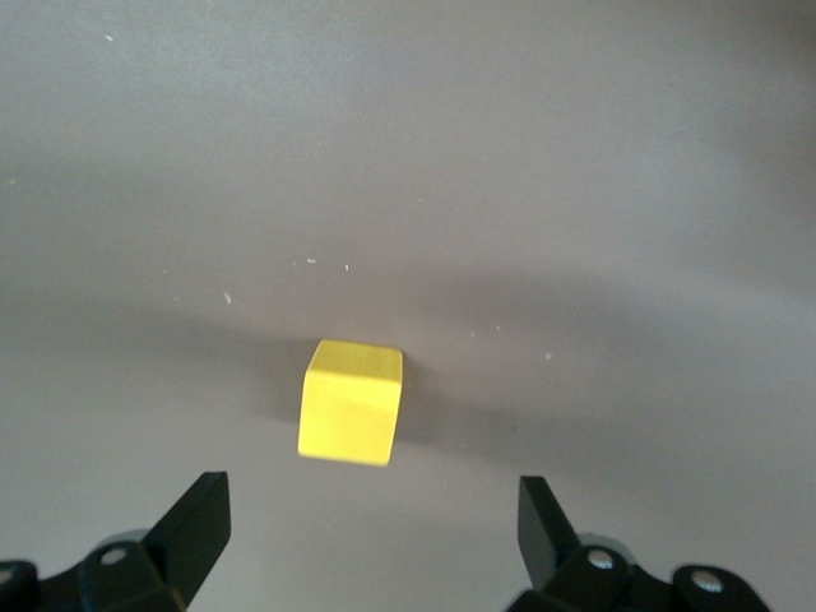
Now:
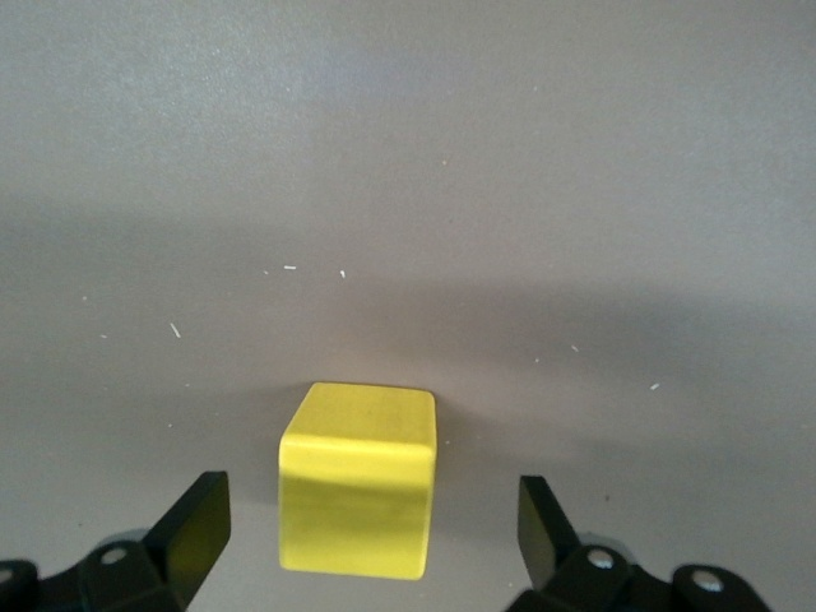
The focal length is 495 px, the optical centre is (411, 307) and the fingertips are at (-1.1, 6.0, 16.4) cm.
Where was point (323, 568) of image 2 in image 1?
[326, 454]
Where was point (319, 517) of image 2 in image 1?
[326, 422]
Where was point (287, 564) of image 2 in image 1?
[303, 450]
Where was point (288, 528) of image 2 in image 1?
[305, 428]
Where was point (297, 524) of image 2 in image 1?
[311, 426]
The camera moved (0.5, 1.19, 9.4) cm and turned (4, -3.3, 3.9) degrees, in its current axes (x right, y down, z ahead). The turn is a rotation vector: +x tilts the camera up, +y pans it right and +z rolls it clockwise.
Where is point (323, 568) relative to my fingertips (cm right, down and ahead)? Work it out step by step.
Match in image 1: (326, 454)
Lens distortion: small
With the camera's turn undone = (326, 454) rotated by (-4, 3.3, -3.9) degrees = (365, 496)
Shift in y = 496 - 568 = -72 px
Pixels from centre = 496 - 307 = 189 px
Depth = (focal length * move down - pixels from centre * move ahead) / shift = (495 * 1.19 - 189 * 9.4) / (-72) = (589.05 - 1776.6) / (-72) = -1187.55 / (-72) = 16.5 cm
Right of the camera = (x - centre x) * depth / focal length = (323 - 411) * 16.5 / 495 = -2.9 cm
Down from the camera = (y - centre y) * depth / focal length = (568 - 307) * 16.5 / 495 = 8.7 cm
From the fingertips = (right, down, depth) - fingertips = (-2.9, 8.7, 16.5) - (-1.1, 6.0, 16.4) = (-1.8, 2.7, 0.1) cm
Between the fingers? no
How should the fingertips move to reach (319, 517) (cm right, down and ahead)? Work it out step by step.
Match in image 1: (326, 422)
Lens distortion: small
With the camera's turn undone = (326, 422) rotated by (-4, 3.3, -3.9) degrees = (363, 463)
Shift in y = 463 - 517 = -54 px
Pixels from centre = 463 - 307 = 156 px
Depth = (focal length * move down - pixels from centre * move ahead) / shift = (495 * 1.19 - 156 * 9.4) / (-54) = (589.05 - 1466.4) / (-54) = -877.35 / (-54) = 16.2 cm
Right of the camera = (x - centre x) * depth / focal length = (319 - 411) * 16.2 / 495 = -3.0 cm
Down from the camera = (y - centre y) * depth / focal length = (517 - 307) * 16.2 / 495 = 6.9 cm
From the fingertips = (right, down, depth) - fingertips = (-3.0, 6.9, 16.2) - (-1.1, 6.0, 16.4) = (-1.9, 0.9, -0.2) cm
Between the fingers? yes
